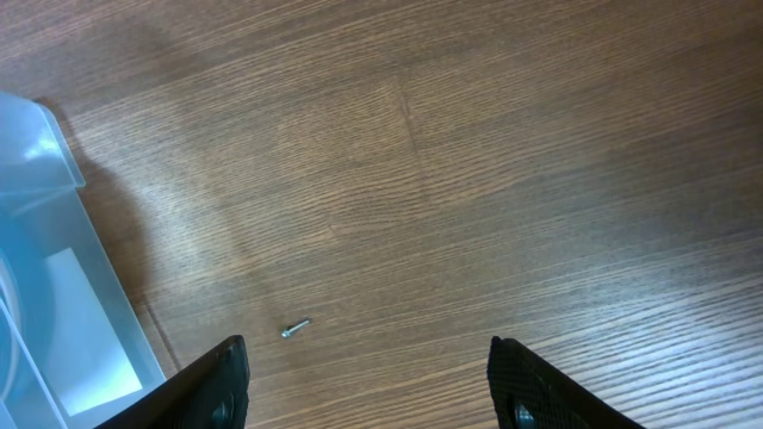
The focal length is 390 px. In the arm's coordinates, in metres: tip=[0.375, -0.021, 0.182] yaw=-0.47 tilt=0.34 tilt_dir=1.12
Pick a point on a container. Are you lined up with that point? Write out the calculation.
Container: at (80, 368)
Where the gripper would land: (381, 237)
Offset right in the picture: about -0.236 m
Offset up in the picture: about -0.105 m
Picture right, in the arm's axes = (cos(yaw), sin(yaw)) = (cos(-0.47), sin(-0.47)) = (0.892, -0.453)
Picture up, in the arm's axes = (-sin(yaw), cos(yaw)) = (0.453, 0.892)
Move = offset right * picture right + offset up * picture up = -0.236 * (0.892, -0.453) + (-0.105) * (0.453, 0.892) = (-0.258, 0.013) m
Goal = tip + move = (0.375, -0.021) + (-0.258, 0.013) = (0.117, -0.008) m
Length of the move = sqrt((-0.258)^2 + 0.013^2) = 0.258 m
Lined up (within 0.02 m)? 0.258 >= 0.02, so no
